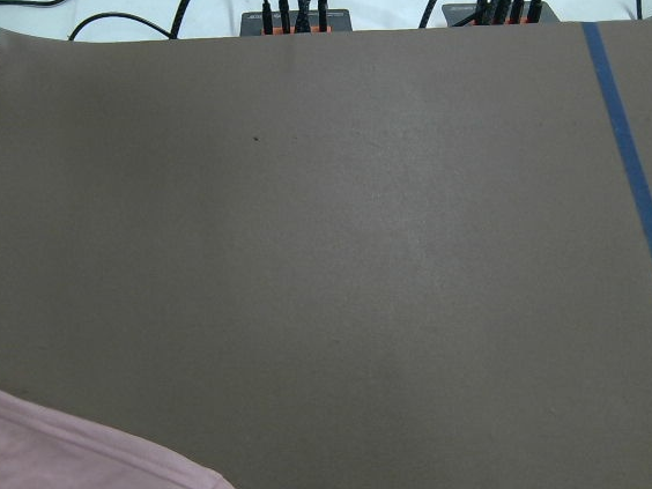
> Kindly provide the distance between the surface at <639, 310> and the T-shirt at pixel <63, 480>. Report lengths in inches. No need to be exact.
11 inches
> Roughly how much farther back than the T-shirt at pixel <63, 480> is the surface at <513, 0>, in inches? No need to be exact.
8 inches
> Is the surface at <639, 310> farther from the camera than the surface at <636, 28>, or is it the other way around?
The surface at <636, 28>
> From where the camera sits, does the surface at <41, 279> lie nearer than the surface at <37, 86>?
Yes
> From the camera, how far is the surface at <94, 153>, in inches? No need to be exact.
12 inches
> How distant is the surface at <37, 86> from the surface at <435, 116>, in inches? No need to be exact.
9 inches
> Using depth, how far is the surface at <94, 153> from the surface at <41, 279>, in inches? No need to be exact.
3 inches
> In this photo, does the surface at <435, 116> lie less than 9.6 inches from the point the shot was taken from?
No
